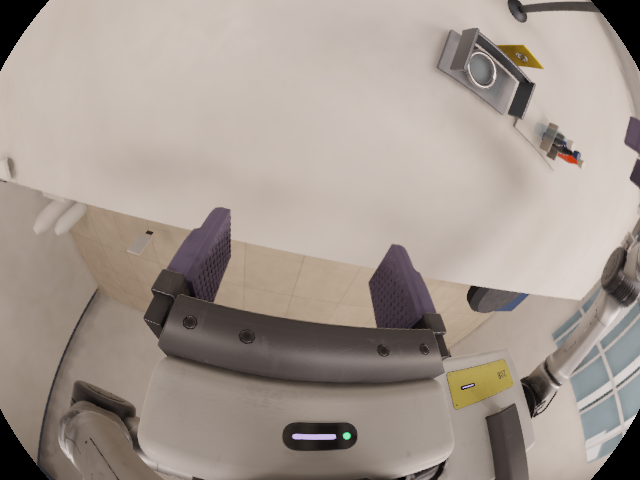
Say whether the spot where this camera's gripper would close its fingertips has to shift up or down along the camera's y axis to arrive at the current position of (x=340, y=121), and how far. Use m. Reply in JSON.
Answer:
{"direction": "up", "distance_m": 0.174}

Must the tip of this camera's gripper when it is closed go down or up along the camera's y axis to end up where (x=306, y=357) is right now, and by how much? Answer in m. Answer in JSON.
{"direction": "down", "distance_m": 0.027}

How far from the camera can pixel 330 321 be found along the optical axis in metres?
2.237

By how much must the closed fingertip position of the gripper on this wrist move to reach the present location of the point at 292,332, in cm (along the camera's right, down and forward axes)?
(-0.1, 2.1, -7.0)

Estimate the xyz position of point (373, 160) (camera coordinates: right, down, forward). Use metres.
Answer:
(0.082, -0.122, 0.314)

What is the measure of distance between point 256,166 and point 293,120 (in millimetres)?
93

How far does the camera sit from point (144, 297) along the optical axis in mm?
2114

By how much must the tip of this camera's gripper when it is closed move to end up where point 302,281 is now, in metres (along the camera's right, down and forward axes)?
(-0.139, 0.341, 1.671)

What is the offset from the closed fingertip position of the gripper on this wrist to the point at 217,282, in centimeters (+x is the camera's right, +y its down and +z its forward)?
(-4.8, 1.6, -2.4)

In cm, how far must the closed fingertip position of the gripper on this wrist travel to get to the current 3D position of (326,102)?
23.4

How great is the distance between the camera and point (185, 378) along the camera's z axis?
40 mm

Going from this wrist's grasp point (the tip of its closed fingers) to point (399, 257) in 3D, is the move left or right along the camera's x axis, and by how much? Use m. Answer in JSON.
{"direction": "right", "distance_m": 0.052}

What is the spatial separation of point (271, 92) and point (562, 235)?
922 millimetres

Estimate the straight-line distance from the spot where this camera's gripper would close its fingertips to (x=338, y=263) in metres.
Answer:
1.553

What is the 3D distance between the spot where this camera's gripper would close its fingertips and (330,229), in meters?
0.270

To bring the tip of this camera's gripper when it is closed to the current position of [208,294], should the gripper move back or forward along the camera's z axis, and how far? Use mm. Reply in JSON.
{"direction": "back", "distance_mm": 38}

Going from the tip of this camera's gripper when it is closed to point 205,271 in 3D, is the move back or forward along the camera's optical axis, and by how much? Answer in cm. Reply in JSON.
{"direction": "back", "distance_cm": 4.7}

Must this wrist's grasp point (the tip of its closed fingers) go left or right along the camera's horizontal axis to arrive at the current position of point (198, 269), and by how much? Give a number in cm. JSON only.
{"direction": "left", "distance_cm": 4.1}

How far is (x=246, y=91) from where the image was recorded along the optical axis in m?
0.244

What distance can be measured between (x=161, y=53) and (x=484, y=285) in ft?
3.060
